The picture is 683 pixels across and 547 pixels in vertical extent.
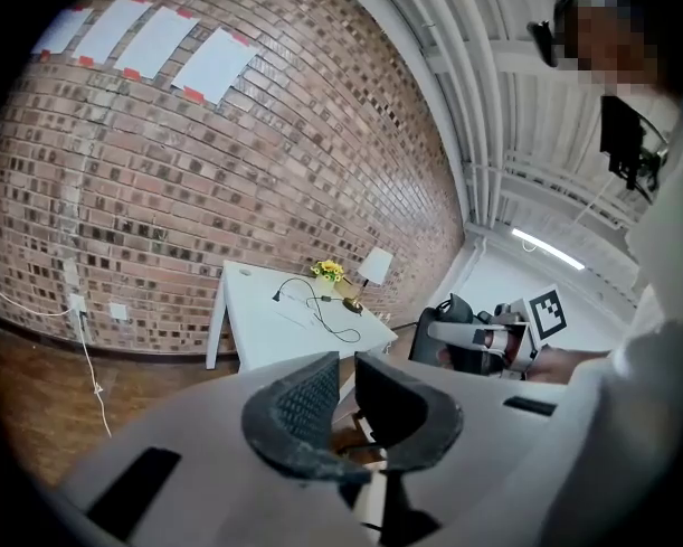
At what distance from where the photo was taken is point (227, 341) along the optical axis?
35.97 inches

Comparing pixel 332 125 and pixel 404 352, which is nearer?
pixel 332 125

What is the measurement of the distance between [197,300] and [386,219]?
1368 mm

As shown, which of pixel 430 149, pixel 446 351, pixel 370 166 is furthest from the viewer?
pixel 430 149

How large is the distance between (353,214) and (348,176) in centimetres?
25.0

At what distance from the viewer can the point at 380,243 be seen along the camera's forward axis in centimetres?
140.7

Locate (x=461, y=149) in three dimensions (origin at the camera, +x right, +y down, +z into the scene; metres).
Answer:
(1.493, -1.564, 1.546)

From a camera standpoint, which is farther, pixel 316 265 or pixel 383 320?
pixel 383 320

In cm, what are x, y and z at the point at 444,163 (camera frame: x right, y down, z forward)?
(109.4, -117.7, 143.9)

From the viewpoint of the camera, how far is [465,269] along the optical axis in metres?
3.263

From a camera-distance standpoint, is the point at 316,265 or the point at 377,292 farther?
the point at 377,292

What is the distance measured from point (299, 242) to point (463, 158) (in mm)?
2377

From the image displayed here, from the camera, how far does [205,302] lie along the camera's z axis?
0.734 meters

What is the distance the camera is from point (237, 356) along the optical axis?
1007 millimetres

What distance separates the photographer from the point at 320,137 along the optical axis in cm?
68.6

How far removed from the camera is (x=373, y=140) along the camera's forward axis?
858 millimetres

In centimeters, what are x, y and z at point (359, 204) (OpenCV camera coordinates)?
(11.6, -45.6, 105.2)

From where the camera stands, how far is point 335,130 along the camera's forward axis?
706mm

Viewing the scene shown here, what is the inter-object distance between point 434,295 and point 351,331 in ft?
12.249

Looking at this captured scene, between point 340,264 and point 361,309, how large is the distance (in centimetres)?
40.1

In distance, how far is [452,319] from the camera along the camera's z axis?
31.52 inches

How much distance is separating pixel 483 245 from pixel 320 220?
3545mm

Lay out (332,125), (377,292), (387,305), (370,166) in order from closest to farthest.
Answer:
(332,125)
(370,166)
(377,292)
(387,305)
